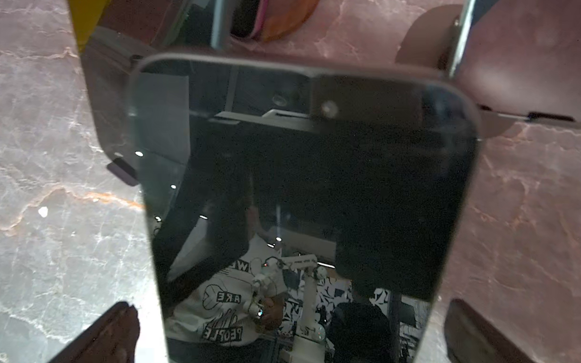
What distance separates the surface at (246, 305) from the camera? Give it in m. 0.089 meters
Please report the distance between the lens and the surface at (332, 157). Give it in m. 0.064 meters
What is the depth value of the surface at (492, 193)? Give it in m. 0.196 meters
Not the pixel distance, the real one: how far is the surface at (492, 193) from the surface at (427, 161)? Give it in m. 0.166 meters
